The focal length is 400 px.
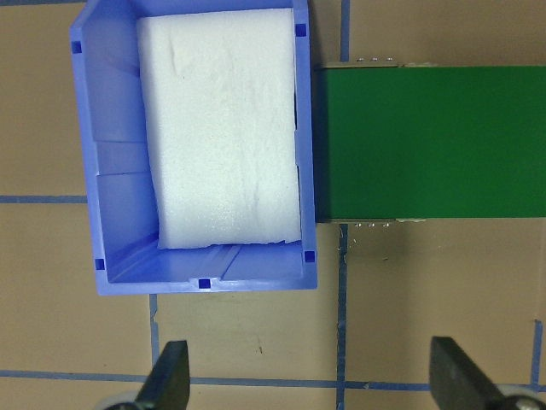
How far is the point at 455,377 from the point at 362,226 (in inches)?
14.03

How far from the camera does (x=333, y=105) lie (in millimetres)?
394

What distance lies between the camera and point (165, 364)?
0.13 m

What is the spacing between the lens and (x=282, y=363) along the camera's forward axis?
50.5cm

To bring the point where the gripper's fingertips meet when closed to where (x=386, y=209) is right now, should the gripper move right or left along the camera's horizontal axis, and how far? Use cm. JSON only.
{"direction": "right", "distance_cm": 10.1}

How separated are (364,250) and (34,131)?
42.9 centimetres

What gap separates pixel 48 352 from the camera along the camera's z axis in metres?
0.52

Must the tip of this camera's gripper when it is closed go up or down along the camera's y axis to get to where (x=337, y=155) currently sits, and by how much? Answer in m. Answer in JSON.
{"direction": "up", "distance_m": 0.109}

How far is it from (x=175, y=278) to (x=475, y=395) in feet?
0.96

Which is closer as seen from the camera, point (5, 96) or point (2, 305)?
point (5, 96)

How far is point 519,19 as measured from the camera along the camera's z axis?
0.44m

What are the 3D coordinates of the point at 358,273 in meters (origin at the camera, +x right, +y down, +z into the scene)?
(0.102, 0.082, 0.484)

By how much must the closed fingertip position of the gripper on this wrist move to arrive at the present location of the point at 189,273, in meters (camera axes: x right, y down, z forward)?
(-0.093, 0.006, 0.214)

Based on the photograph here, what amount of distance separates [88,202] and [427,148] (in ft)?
1.07

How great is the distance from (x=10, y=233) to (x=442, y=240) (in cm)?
53.9

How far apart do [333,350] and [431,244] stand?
17.9cm

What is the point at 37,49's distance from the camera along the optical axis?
47.1cm

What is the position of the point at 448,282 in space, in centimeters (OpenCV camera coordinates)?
(21.0, 9.2, 48.0)

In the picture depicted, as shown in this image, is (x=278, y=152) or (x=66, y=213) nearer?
(x=278, y=152)

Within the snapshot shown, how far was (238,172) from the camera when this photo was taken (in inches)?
17.39

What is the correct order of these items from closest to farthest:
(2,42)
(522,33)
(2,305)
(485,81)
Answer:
(485,81) → (522,33) → (2,42) → (2,305)

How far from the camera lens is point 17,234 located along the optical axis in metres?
0.50

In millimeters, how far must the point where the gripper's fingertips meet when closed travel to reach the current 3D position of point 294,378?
383

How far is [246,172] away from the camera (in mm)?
441

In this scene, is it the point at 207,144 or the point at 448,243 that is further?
the point at 448,243

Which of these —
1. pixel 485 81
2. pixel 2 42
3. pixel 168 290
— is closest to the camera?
pixel 168 290

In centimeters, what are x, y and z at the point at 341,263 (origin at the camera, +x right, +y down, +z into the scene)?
(8.1, 6.9, 48.3)
